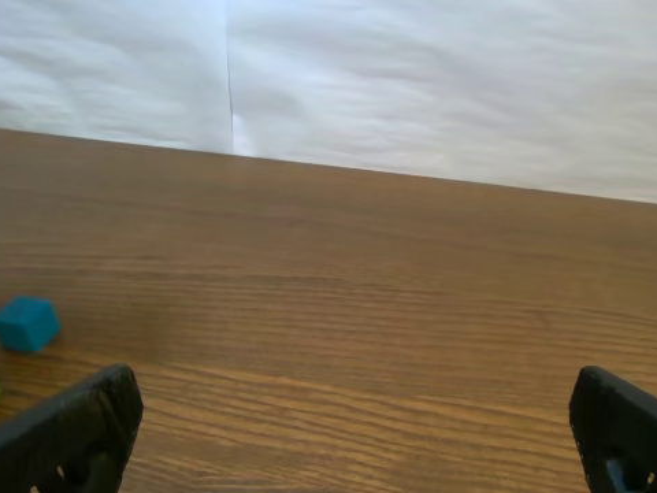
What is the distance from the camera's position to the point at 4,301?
372 mm

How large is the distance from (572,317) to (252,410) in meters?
0.29

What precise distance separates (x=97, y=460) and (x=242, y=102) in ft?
1.91

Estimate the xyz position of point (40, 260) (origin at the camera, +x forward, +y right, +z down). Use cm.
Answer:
(42.0, -26.1, 1.3)

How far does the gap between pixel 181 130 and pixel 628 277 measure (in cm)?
59.4

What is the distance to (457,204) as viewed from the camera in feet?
1.84

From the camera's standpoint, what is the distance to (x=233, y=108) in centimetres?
62.3

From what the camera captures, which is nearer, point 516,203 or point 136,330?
point 136,330

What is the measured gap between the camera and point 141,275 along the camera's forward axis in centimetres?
40.9

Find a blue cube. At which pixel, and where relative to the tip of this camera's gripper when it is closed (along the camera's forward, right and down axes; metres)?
[26, 325], offset (0.219, -0.213, 0.023)

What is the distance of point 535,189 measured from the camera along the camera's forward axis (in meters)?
0.62

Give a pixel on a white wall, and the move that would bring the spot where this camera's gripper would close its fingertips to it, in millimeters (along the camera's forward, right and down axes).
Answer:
(493,82), offset (451, 201, -236)

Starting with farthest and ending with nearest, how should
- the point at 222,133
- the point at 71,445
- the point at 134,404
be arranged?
the point at 222,133 → the point at 134,404 → the point at 71,445

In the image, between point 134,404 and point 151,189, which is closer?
point 134,404

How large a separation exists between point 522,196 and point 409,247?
0.22m

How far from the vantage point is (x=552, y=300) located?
1.327 ft

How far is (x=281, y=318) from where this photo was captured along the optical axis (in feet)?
1.21

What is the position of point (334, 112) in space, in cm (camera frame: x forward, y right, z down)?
(60.3, 0.9, -17.9)

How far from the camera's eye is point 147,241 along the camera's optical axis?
18.02 inches
